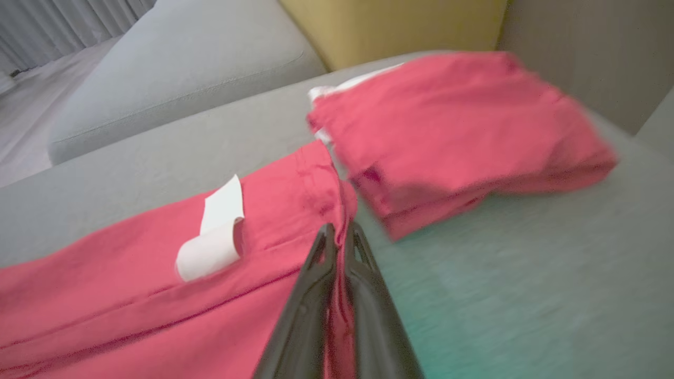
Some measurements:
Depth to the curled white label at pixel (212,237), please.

about 13.2 cm

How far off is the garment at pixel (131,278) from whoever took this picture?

about 13.4 cm

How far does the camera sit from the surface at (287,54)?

about 48.1 cm

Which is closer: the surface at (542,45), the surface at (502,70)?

the surface at (502,70)

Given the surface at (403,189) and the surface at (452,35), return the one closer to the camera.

the surface at (403,189)

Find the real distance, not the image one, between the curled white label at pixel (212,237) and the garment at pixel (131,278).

about 5.0 cm

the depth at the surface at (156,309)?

about 12.1 cm

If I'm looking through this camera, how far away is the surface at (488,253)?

about 14.1 cm

